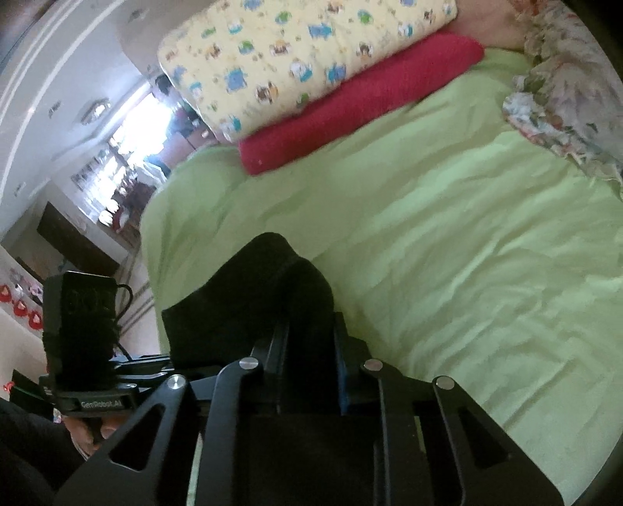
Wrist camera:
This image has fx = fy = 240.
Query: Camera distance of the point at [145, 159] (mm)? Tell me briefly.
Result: 3260 mm or so.
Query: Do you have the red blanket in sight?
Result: Yes
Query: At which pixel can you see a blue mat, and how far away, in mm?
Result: I don't see any blue mat in this image.
